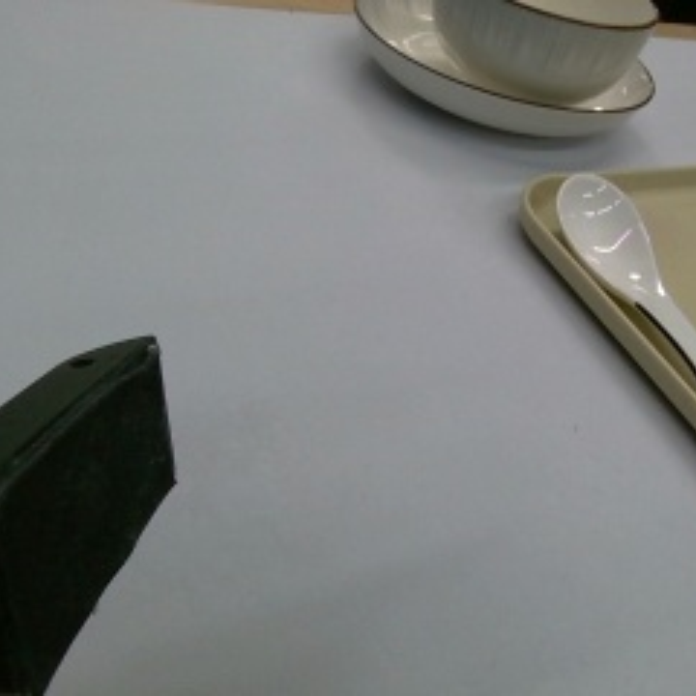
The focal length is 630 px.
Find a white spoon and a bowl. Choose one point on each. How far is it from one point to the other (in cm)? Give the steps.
White spoon: pixel (601, 218), depth ≈ 26.6 cm
Bowl: pixel (552, 47), depth ≈ 28.9 cm
Offset across the image ≈ 8.5 cm
Depth offset = 28.9 − 26.6 = 2.3 cm
Distance = √(offset across the image² + depth offset²) = √(8.5² + 2.3²) = 8.8 cm
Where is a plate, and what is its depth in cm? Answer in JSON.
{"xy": [558, 123], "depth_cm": 31.9}
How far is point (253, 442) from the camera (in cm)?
17.7
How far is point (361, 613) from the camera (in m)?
0.150
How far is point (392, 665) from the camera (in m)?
0.144
